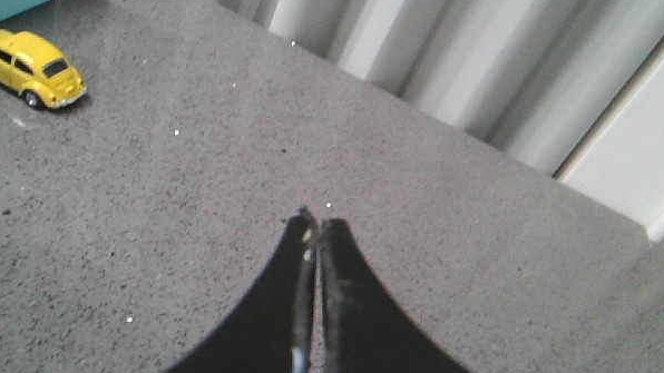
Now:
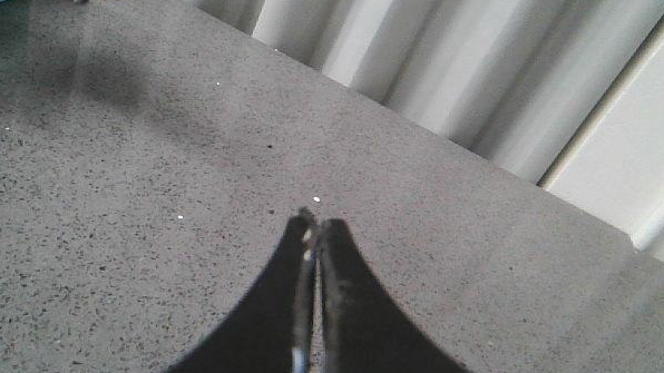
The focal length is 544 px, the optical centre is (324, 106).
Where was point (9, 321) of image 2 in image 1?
[38, 343]
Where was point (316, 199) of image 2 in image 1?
[328, 205]
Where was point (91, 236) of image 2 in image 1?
[113, 254]
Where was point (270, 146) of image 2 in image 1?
[284, 150]
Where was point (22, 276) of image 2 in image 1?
[50, 298]
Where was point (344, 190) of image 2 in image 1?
[356, 194]
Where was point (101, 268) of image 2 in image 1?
[122, 287]
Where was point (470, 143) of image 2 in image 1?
[486, 134]
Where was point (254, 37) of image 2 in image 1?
[271, 31]
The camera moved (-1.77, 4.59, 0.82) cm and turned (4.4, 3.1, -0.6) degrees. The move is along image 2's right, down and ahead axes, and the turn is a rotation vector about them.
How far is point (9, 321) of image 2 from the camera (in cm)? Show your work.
In image 1: (38, 343)
Lens distortion: small
Without the rotation = (38, 343) rotated by (-4.4, -3.1, 0.6) degrees = (-16, 400)
Disparity in y = 400 - 321 = 79 px
Pixels from centre = 400 - 106 = 294 px
Depth = (focal length * move down - pixels from centre * move ahead) / disparity = (544 * 4.59 - 294 * 0.82) / 79 = (2496.96 - 241.08) / 79 = 2255.88 / 79 = 28.6 cm
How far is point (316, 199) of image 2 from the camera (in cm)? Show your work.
In image 1: (328, 205)
Lens distortion: small
Without the rotation = (328, 205) rotated by (-4.4, -3.1, 0.6) degrees = (297, 249)
Disparity in y = 249 - 199 = 50 px
Pixels from centre = 249 - 106 = 143 px
Depth = (focal length * move down - pixels from centre * move ahead) / disparity = (544 * 4.59 - 143 * 0.82) / 50 = (2496.96 - 117.26) / 50 = 2379.7 / 50 = 47.6 cm
